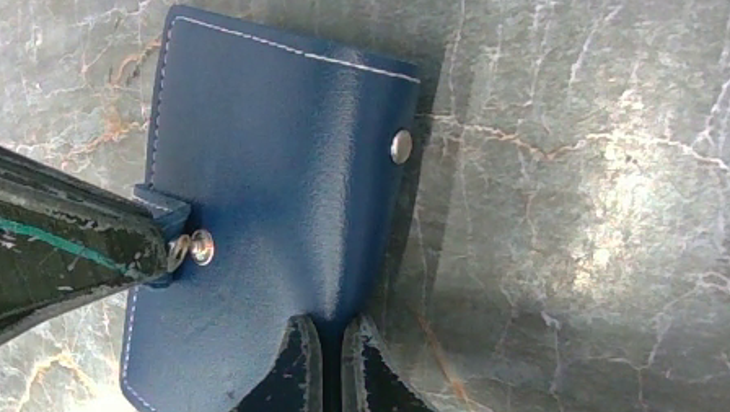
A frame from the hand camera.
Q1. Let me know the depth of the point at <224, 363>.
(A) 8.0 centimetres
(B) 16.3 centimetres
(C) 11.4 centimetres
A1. (B)

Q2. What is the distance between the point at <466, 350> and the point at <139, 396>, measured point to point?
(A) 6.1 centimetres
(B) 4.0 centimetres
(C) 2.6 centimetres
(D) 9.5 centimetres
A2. (D)

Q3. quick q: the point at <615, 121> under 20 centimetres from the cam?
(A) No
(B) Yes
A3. (B)

